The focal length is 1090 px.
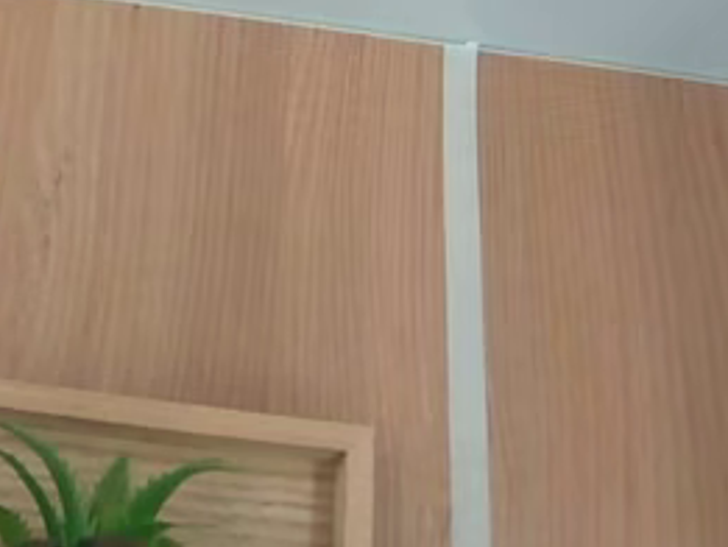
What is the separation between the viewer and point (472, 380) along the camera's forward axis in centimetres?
34.6

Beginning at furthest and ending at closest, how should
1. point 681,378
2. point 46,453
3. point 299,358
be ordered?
point 681,378, point 299,358, point 46,453

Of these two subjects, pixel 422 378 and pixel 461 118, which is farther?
pixel 461 118

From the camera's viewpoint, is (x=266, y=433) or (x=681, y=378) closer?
(x=266, y=433)

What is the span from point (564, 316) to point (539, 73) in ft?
0.308

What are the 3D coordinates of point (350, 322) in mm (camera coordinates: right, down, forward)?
(-5, 15, 344)

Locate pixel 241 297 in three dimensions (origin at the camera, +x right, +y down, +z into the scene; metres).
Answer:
(-0.039, 0.008, 0.338)

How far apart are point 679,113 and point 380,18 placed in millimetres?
113

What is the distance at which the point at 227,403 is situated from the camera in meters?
0.323

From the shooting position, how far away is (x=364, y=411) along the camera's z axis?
33.3cm

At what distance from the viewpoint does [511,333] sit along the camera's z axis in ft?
1.167

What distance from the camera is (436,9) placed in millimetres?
384

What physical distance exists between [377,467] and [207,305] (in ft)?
0.235

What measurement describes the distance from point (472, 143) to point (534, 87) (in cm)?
3.5

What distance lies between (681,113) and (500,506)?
0.543ft

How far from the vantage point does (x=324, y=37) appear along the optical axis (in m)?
0.387

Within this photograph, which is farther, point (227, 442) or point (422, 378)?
point (422, 378)

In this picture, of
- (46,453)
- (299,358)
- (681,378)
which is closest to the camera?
(46,453)

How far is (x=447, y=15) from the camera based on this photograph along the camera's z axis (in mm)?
387

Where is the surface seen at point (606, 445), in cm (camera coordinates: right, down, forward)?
(7.4, 5.3, 34.8)

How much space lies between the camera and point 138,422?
290mm

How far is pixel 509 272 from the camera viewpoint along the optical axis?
1.197 feet

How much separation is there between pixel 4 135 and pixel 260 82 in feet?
0.294
